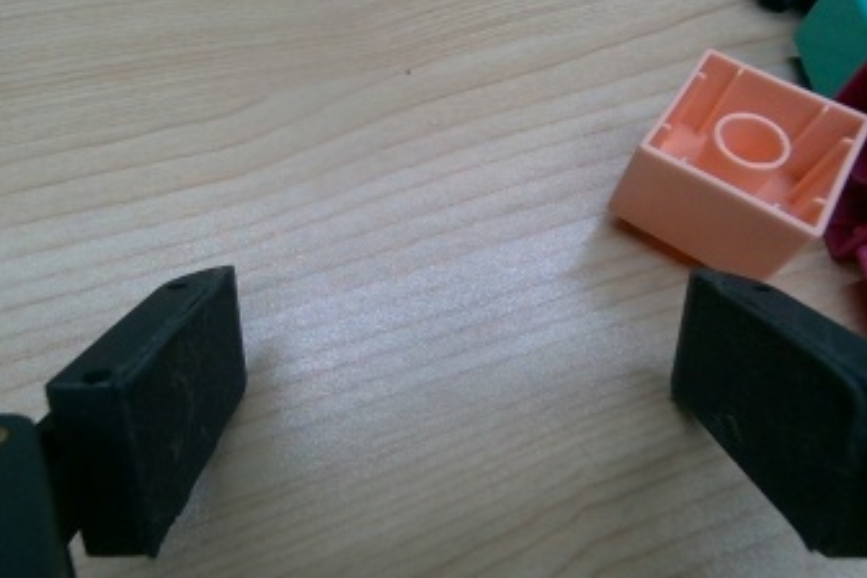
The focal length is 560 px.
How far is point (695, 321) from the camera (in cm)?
8.4
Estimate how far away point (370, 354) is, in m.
0.105
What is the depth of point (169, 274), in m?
0.113
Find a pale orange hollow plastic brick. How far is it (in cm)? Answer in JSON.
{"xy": [728, 187], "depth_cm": 9.3}
